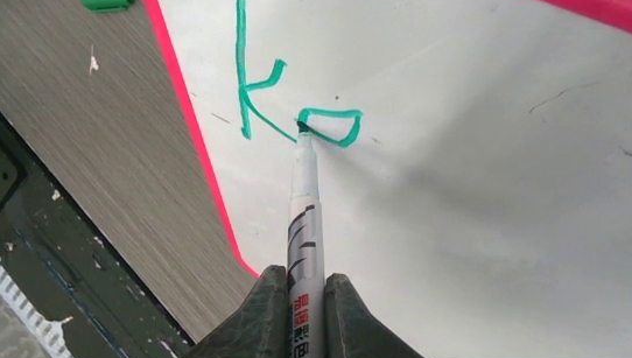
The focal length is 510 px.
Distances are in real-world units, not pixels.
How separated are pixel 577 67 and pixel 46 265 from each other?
459 millimetres

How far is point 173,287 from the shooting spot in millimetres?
404

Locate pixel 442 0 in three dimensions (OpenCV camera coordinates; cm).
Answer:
(2.6, -3.7, 10.8)

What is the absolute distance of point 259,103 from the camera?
0.18 metres

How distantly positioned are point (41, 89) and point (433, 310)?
0.37 metres

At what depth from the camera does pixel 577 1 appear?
0.09 meters

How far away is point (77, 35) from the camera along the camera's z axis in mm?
411

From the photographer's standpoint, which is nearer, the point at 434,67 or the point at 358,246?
the point at 434,67

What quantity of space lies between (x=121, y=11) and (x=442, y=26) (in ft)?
1.13

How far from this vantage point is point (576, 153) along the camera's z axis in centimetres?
12.0

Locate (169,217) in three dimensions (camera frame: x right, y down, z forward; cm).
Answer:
(-11.6, 3.1, 40.0)

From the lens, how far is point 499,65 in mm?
113

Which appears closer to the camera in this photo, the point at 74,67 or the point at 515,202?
the point at 515,202

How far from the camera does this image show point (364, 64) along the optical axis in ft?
0.45

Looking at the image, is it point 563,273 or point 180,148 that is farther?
point 180,148

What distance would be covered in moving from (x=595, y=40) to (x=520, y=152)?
3.9 centimetres

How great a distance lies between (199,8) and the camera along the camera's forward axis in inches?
6.04

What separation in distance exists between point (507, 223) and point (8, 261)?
45.8 cm

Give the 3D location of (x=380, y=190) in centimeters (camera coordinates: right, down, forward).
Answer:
(2.3, 0.4, 18.1)

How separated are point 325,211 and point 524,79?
116mm

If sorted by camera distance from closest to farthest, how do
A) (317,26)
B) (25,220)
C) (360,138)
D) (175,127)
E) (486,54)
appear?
(486,54), (317,26), (360,138), (175,127), (25,220)

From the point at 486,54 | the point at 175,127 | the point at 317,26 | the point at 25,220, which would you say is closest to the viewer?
the point at 486,54

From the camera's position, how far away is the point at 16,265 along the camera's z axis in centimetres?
45.4
